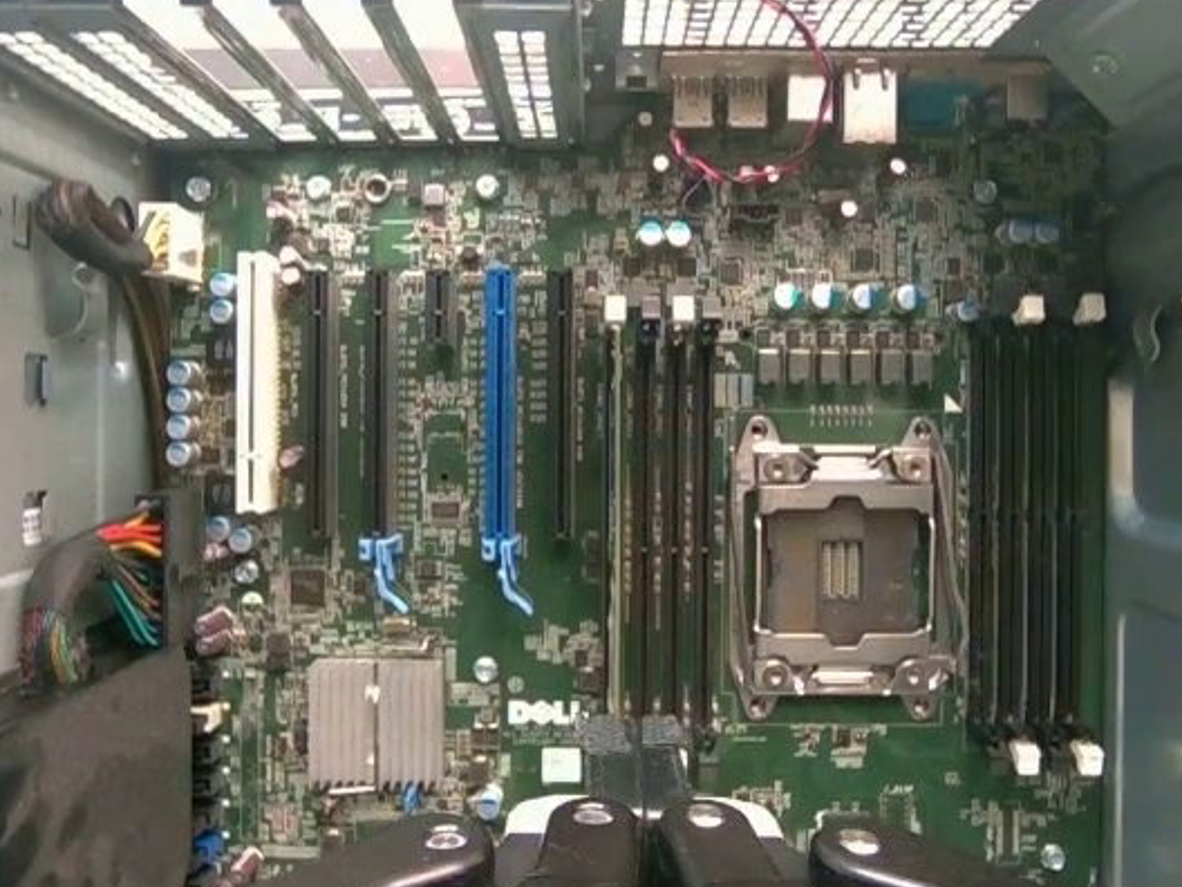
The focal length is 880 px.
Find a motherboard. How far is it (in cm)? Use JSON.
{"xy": [567, 442], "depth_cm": 30.3}
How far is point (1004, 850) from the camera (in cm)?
30.6
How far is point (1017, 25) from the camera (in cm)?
25.3
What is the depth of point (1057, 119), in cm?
30.7
